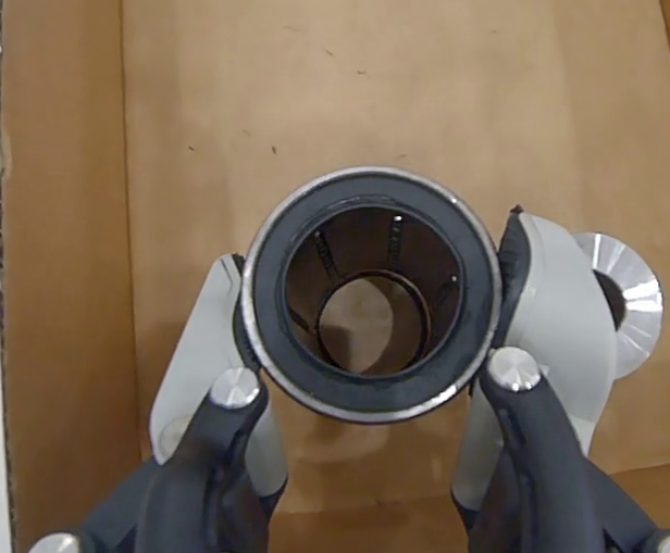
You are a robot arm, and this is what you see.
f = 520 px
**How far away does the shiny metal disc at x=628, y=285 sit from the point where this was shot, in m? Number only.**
0.125

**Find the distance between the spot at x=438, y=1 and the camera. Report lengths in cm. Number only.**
18.6

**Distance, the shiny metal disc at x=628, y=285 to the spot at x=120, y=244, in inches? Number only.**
5.9

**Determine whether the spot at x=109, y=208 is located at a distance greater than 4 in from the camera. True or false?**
true

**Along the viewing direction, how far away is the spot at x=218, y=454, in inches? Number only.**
3.3

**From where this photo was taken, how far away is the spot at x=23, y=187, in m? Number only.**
0.125

